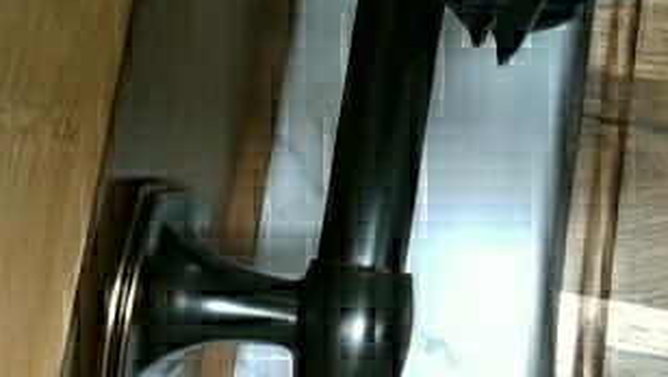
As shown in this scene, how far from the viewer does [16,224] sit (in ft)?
0.394

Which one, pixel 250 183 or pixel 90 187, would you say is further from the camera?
pixel 250 183

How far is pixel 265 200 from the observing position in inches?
8.98

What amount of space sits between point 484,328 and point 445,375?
0.020 m

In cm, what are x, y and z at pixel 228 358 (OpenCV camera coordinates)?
(-3.4, 5.6, 22.3)

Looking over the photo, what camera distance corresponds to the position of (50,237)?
12.0 centimetres

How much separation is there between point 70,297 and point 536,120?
16.0 centimetres

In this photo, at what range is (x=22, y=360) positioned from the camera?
11.8cm

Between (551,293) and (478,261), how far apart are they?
2.5 cm

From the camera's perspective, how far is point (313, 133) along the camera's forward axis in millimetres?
229

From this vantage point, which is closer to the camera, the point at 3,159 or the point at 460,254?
the point at 3,159

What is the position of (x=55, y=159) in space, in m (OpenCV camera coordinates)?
(-0.049, -0.005, 0.121)

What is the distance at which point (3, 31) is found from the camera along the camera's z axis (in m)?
0.123

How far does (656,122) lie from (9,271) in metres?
0.189

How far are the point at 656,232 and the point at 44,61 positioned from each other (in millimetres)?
181

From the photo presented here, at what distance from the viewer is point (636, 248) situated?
0.209 m

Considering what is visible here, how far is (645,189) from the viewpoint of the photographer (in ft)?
0.692

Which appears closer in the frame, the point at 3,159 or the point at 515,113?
the point at 3,159

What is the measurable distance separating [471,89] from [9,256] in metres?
0.155

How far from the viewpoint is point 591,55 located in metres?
0.216

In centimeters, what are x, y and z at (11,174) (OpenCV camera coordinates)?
(-5.7, -0.3, 12.1)
